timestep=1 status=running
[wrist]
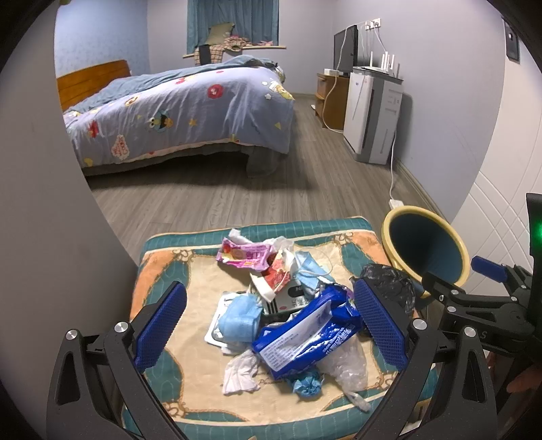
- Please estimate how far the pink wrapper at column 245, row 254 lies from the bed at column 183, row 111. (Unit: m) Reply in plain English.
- Estimated: 0.812 m.
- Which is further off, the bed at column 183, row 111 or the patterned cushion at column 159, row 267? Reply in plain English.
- The bed, it's more distant.
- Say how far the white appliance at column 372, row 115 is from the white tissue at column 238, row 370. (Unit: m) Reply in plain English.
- Roughly 1.267 m in a straight line.
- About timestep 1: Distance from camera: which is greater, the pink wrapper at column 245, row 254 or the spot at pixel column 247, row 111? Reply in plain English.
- I think the spot at pixel column 247, row 111.
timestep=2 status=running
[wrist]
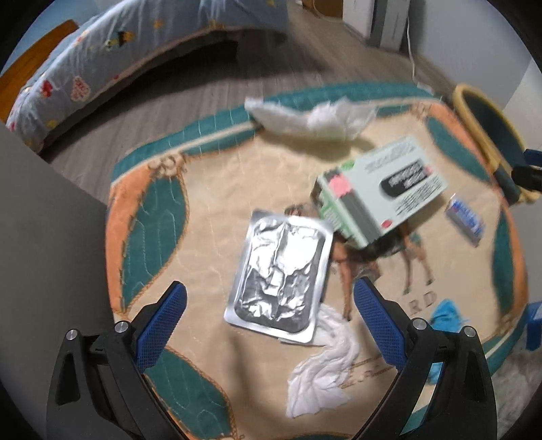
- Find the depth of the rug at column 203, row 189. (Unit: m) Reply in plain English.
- Close to 0.189 m.
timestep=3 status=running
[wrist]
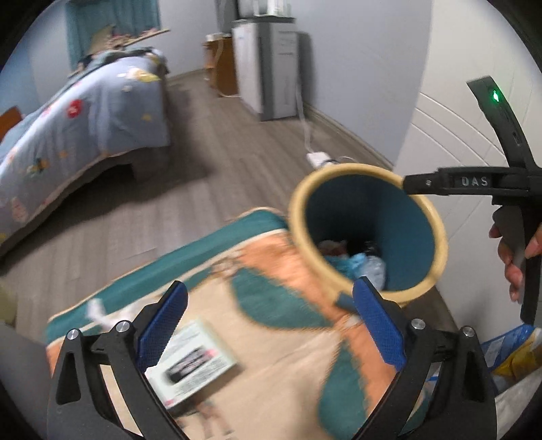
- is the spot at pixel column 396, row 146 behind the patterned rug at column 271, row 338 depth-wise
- yes
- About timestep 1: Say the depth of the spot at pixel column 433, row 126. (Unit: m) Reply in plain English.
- Its depth is about 0.713 m.
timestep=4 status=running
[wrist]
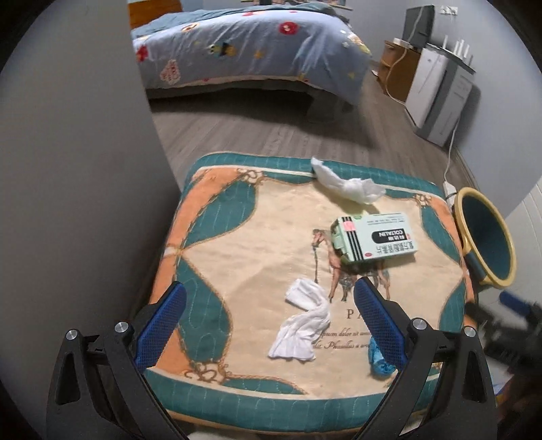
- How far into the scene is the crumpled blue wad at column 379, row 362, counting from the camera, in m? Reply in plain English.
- Approximately 0.173 m.
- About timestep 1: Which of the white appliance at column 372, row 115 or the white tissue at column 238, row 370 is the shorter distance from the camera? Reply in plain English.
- Looks like the white tissue.
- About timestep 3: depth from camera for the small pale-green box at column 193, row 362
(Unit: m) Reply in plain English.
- I'd estimate 0.176 m.
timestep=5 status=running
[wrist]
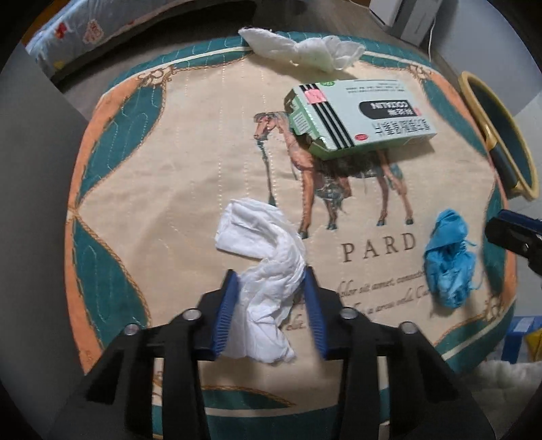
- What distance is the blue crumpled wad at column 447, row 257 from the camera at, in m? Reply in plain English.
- The depth is 0.110 m.
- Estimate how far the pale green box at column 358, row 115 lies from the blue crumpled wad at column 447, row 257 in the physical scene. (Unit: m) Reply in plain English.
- 0.125 m or so.
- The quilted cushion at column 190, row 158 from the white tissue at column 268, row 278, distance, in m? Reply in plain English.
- Around 0.102 m.
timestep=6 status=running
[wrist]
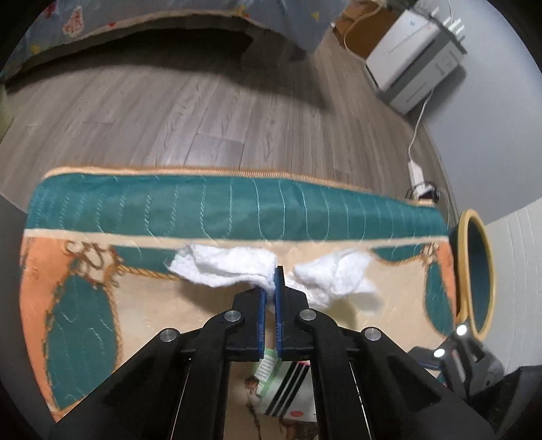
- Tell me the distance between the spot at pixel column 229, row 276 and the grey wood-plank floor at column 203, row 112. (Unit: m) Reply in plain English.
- About 0.476 m.
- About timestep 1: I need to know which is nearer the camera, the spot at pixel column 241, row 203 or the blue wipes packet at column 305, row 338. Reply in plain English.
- The closer one is the blue wipes packet at column 305, row 338.
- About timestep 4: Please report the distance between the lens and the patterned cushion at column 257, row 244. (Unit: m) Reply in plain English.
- Maybe 0.274 m.
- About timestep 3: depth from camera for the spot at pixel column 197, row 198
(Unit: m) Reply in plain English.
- It's 0.677 m away.
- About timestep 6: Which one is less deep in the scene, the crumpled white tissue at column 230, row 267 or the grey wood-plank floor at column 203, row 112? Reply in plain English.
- That would be the crumpled white tissue.
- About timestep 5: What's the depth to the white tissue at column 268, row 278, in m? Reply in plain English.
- I'd estimate 0.110 m.
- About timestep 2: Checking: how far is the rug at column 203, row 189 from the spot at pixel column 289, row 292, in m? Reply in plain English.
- About 0.122 m.
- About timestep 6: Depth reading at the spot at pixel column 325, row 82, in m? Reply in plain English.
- Somewhere near 0.677 m.
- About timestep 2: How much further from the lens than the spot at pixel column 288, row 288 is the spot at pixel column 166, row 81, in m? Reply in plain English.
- 0.536 m behind.
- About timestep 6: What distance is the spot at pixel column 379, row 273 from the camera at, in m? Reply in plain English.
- It's 0.167 m away.
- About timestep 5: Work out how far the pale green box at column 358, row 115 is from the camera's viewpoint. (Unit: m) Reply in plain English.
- About 0.131 m.
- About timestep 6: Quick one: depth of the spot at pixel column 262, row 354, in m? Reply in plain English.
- Roughly 0.065 m from the viewpoint.
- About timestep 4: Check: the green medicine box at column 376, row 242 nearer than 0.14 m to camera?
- no
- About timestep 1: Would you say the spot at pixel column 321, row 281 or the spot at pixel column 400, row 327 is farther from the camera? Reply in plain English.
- Looks like the spot at pixel column 321, row 281.
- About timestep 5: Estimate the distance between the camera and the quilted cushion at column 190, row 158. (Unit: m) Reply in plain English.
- It's roughly 0.142 m from the lens.
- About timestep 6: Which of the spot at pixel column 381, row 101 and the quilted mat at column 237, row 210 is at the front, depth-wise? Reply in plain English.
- The closer one is the quilted mat at column 237, row 210.
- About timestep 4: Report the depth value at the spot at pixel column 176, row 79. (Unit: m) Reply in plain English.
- Roughly 0.816 m.
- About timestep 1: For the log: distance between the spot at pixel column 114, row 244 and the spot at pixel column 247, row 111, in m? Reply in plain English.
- 0.698 m or so.
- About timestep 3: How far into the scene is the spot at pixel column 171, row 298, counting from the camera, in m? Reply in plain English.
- Around 0.088 m.
